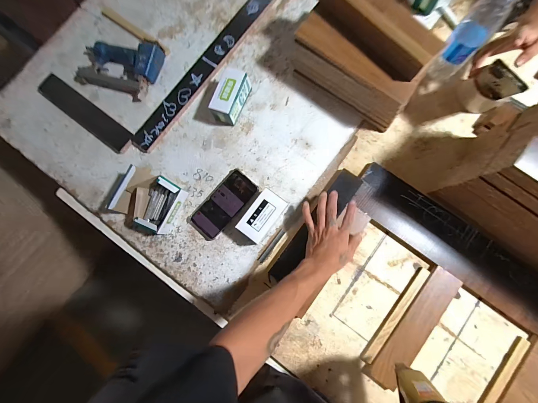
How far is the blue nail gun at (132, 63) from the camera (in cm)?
61.1
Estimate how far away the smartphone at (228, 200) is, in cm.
56.5
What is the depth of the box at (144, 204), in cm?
54.8
